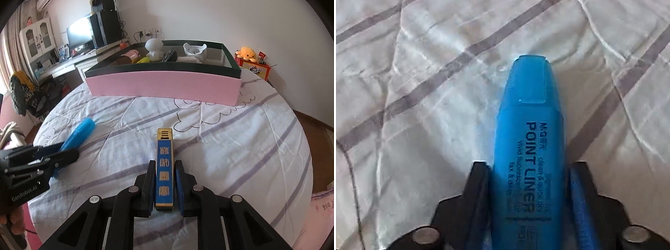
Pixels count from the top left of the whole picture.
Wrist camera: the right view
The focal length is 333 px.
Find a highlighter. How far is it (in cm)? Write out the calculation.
Location: (528, 191)
Edges: (491, 181), (567, 184)
Span in pixels = sqrt((567 - 491)^2 + (184 - 181)^2) = 76 px
Real span: about 2.5 cm
Depth = focal length * real span / span in pixels = 333 * 2.5 / 76 = 11.0 cm
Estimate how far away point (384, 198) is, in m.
0.109
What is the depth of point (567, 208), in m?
0.109
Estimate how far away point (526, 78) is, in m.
0.133
